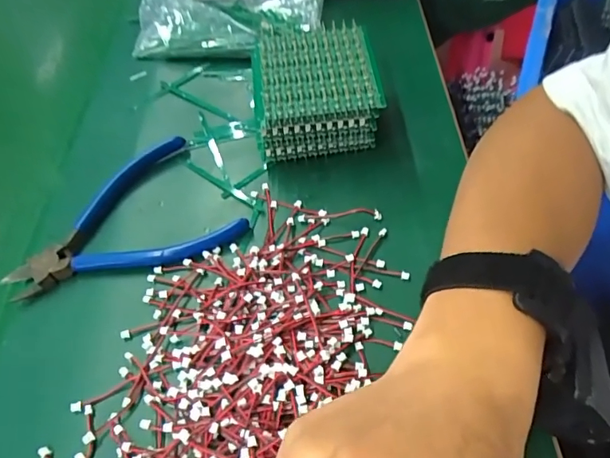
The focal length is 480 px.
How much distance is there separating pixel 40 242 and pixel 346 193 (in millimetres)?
1744

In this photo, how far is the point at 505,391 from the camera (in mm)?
170

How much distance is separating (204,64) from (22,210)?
58.92 inches

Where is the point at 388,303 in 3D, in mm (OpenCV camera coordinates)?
(50, 44, 281)

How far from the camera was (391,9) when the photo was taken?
1.605ft

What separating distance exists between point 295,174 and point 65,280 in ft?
0.537

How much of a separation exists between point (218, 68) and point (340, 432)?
36.9 centimetres

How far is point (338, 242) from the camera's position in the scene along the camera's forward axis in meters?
0.309

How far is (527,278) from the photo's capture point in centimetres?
20.0

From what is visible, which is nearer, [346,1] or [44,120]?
[346,1]

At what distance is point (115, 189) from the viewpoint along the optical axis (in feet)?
1.180

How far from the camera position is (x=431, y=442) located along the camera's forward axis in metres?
0.140

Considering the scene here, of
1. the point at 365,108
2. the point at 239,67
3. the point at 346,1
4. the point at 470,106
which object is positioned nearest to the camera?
the point at 365,108

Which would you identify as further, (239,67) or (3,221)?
(3,221)

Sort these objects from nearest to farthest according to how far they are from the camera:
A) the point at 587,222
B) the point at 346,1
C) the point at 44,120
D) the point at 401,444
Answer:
the point at 401,444 < the point at 587,222 < the point at 346,1 < the point at 44,120

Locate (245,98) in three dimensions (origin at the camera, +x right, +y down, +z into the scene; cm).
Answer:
(-5.0, -11.3, 41.9)

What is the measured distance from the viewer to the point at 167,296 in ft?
0.975

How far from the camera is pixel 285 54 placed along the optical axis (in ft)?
1.145

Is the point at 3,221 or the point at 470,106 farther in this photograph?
the point at 3,221

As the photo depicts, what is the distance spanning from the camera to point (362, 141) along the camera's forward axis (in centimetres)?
33.9

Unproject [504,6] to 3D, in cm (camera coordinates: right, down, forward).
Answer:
(40.9, -45.6, 94.8)

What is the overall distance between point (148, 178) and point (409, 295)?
212 millimetres

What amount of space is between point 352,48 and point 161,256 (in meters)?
0.197
